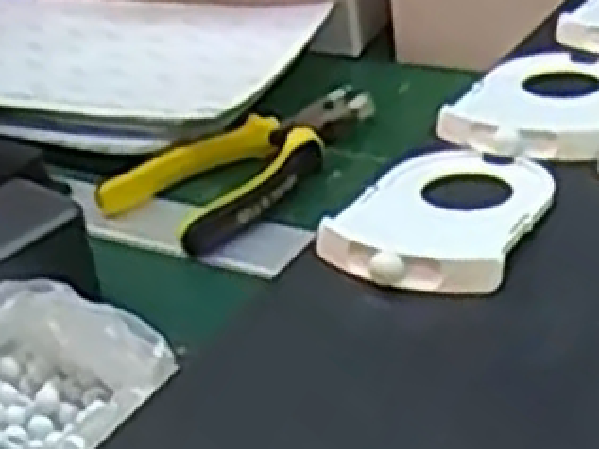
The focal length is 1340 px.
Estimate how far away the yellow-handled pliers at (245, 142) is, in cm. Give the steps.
Edge pixels: (101, 215), (371, 95)
Actual span across the view ≈ 15.5 cm
Span in pixels = √((371 - 101)² + (215 - 95)²) = 295 px
Depth = focal length × actual span / span in pixels = 1340 × 15.5 / 295 = 70.4 cm
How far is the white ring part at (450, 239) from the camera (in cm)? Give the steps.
Edge pixels: (316, 252), (554, 180)
Actual span across the view ≈ 7.8 cm
Span in pixels = √((554 - 316)² + (252 - 180)²) = 249 px
Depth = focal length × actual span / span in pixels = 1340 × 7.8 / 249 = 42.0 cm
